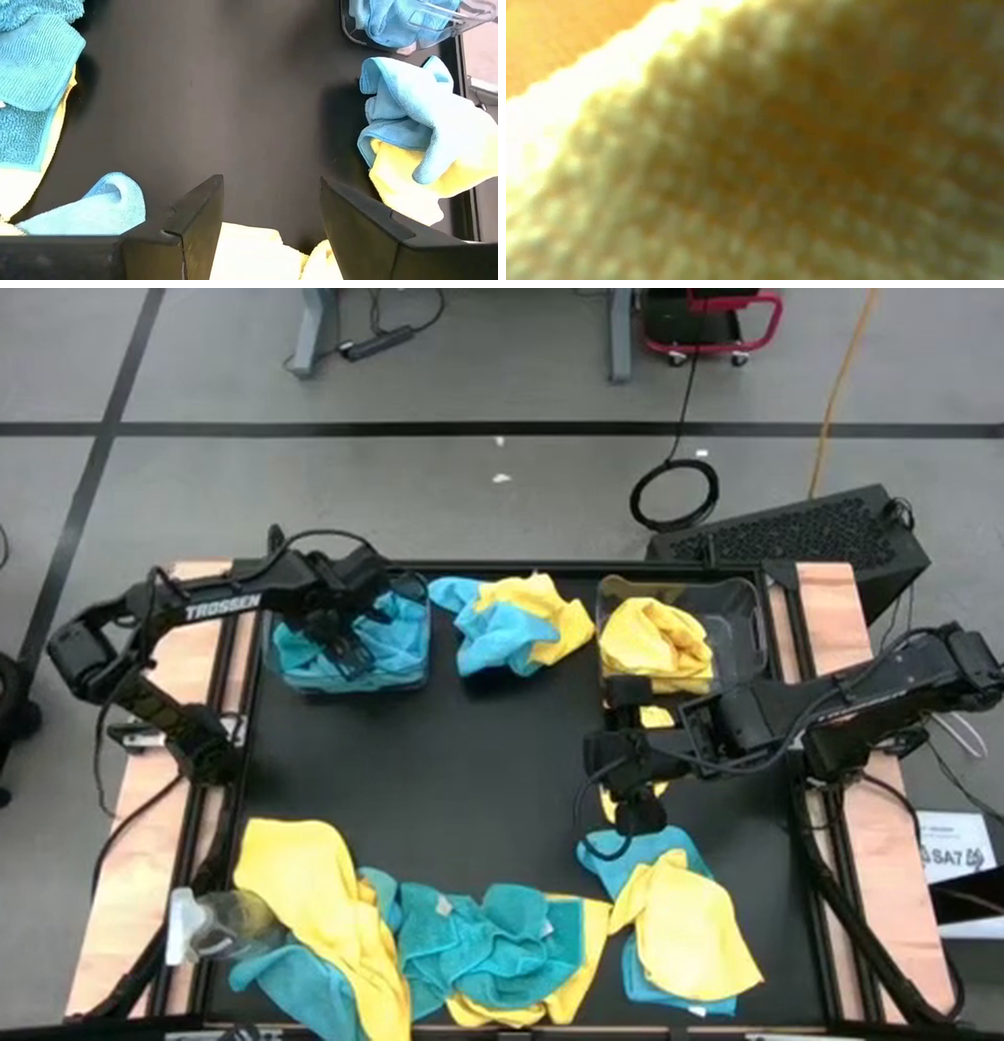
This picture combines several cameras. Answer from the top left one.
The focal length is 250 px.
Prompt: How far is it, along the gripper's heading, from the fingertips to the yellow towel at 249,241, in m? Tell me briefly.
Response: About 0.116 m.

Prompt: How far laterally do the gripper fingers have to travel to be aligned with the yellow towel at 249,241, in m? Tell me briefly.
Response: Estimate: 0.012 m left.

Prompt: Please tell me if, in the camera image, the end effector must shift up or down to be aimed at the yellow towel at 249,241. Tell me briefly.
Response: That's a move down.

